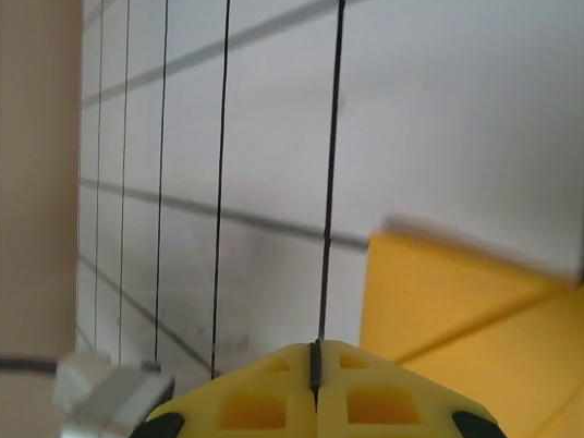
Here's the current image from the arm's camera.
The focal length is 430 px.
Out of the spot at (228,185) and the spot at (109,47), the one further from the camera is the spot at (109,47).
Out of the spot at (268,327) and the spot at (131,187), the one further from the camera is the spot at (131,187).
Out of the spot at (511,150) and the spot at (201,90), the one further from the camera is the spot at (201,90).
The spot at (71,241) sits 620 millimeters from the camera.
The distance of the spot at (511,150) from the spot at (71,241) is about 628 millimeters.
Measured in 3D, the distance from the spot at (131,187) to the spot at (201,90) is 162 millimeters.
